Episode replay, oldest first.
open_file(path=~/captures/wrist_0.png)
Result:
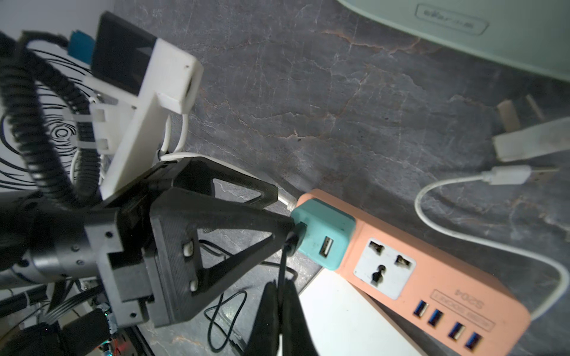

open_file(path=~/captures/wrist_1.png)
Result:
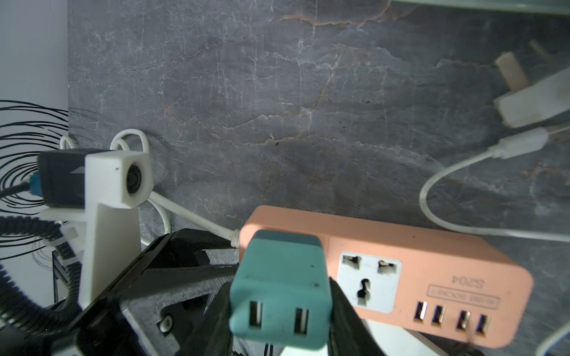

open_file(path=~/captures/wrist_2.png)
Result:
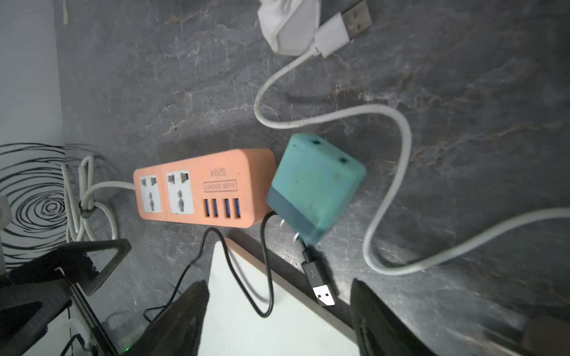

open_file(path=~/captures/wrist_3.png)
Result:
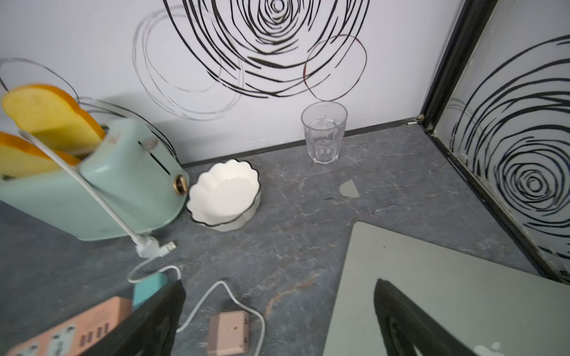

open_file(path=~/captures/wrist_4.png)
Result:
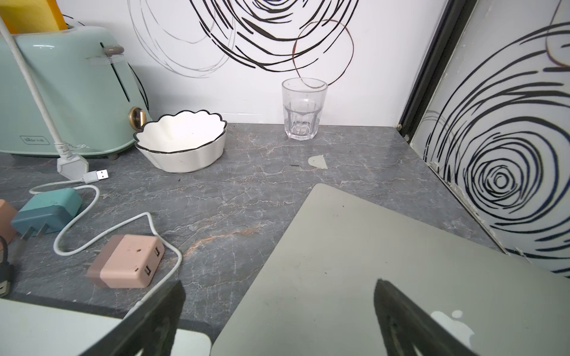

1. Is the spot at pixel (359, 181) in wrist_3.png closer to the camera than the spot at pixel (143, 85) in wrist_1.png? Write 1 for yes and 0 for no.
0
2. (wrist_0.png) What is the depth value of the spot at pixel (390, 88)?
170 mm.
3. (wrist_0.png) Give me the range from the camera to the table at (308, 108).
202 mm.
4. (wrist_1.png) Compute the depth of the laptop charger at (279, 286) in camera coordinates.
76 mm.
